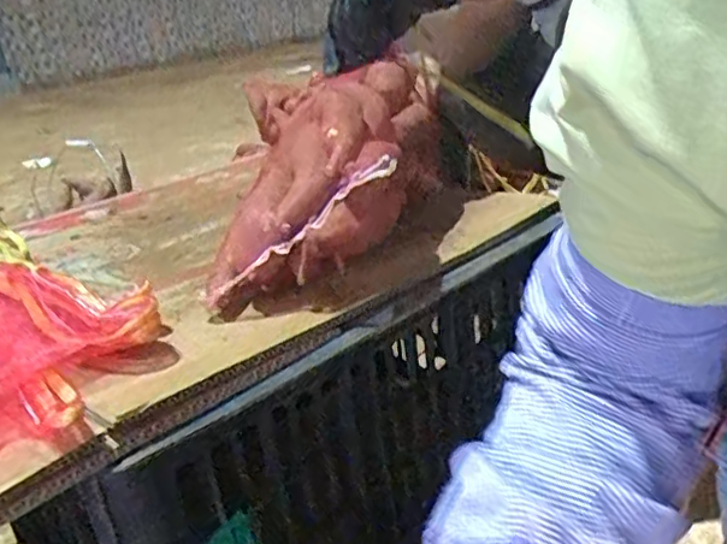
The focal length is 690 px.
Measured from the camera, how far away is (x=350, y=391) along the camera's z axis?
47.5 centimetres

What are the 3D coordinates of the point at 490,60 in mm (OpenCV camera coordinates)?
(169, -282, 924)

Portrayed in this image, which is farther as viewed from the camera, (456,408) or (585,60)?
(456,408)

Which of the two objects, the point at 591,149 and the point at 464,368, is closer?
the point at 591,149

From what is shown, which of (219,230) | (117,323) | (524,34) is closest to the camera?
(117,323)

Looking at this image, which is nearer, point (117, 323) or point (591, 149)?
point (591, 149)

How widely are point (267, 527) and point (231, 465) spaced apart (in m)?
0.06

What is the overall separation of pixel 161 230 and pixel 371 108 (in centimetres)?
27.8

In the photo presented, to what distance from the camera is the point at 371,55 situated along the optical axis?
66.1cm

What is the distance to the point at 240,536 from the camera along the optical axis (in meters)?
0.42

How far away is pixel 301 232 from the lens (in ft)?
1.47

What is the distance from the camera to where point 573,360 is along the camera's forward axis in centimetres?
33.1

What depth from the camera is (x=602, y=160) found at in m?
0.24

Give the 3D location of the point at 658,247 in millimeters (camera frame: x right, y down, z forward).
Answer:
(113, -9, 264)

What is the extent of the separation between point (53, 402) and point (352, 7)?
45.2cm

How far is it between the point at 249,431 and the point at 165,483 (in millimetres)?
57

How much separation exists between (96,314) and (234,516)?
161 mm

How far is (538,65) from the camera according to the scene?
96.5 centimetres

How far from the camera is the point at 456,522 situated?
0.29 m

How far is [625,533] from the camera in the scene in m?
0.28

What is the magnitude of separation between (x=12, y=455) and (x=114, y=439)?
1.81 inches

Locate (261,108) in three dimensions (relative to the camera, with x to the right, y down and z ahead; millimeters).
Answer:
(-243, -389, 1653)

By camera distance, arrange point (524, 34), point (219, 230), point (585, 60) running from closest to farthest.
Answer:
point (585, 60), point (219, 230), point (524, 34)
